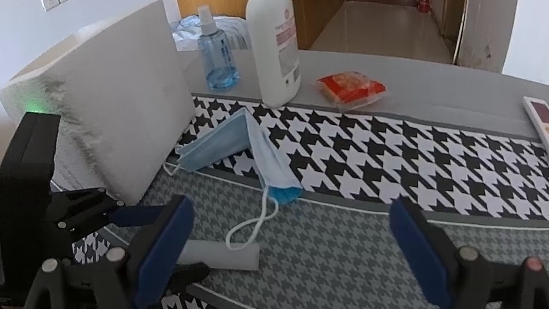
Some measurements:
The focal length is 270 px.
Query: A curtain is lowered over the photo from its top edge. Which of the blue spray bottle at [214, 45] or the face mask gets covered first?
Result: the blue spray bottle
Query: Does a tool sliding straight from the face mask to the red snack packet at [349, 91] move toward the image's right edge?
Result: yes
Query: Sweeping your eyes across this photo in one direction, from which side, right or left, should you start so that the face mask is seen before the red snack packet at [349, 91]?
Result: left
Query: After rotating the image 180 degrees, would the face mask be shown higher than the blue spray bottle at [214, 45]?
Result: yes
